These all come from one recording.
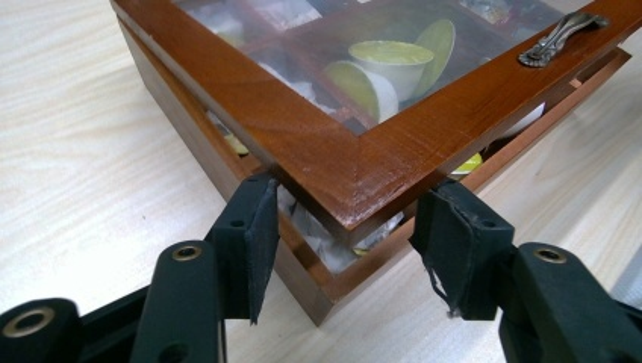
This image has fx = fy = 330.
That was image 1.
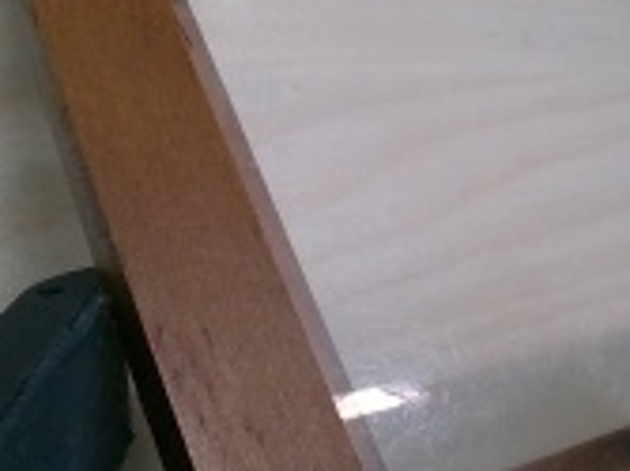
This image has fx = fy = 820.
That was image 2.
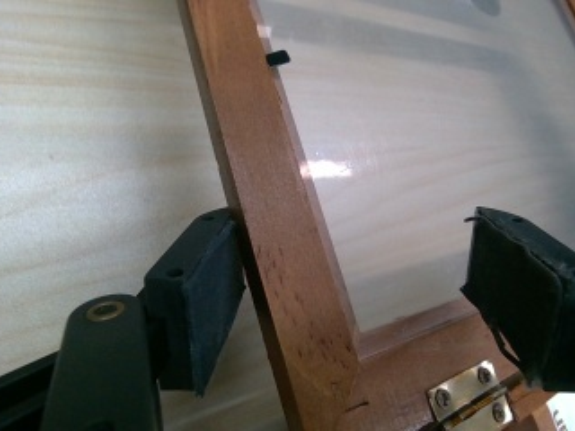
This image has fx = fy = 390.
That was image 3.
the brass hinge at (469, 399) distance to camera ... 90 mm.
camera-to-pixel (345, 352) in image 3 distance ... 73 mm.
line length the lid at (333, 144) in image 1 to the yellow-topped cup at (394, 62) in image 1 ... 121 mm.
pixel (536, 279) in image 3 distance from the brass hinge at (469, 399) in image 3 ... 39 mm.
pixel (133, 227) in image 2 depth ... 75 mm.
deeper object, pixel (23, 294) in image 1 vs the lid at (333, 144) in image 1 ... Pixel (23, 294) in image 1.
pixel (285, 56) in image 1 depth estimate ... 175 mm.
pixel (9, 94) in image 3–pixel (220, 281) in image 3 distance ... 94 mm.
